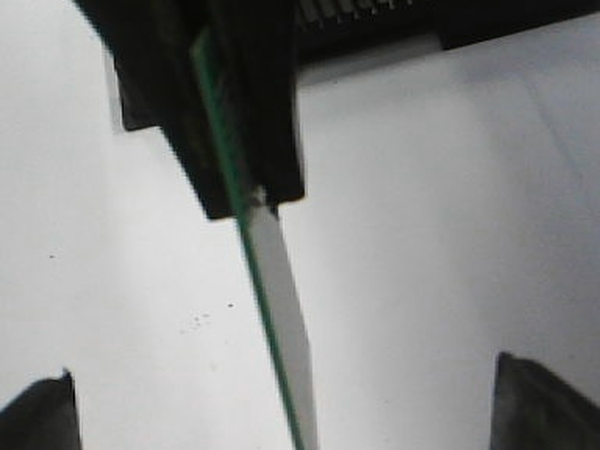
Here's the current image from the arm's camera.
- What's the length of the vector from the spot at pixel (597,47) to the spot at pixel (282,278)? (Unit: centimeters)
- 31.5cm
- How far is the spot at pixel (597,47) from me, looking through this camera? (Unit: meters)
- 0.393m
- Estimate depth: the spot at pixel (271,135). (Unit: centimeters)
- 10.1cm
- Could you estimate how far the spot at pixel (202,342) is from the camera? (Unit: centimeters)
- 34.5cm
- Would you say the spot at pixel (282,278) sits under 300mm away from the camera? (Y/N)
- Y
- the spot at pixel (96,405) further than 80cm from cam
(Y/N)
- N
